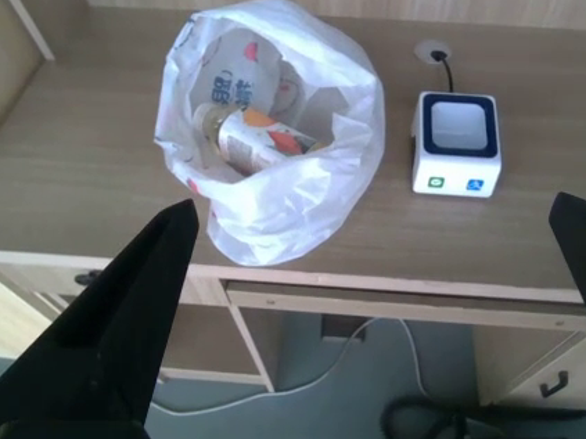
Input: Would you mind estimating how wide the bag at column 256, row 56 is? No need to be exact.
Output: roughly 26 centimetres
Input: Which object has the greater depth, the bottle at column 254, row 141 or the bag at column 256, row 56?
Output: the bag
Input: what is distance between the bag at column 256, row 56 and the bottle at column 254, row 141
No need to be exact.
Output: roughly 16 centimetres
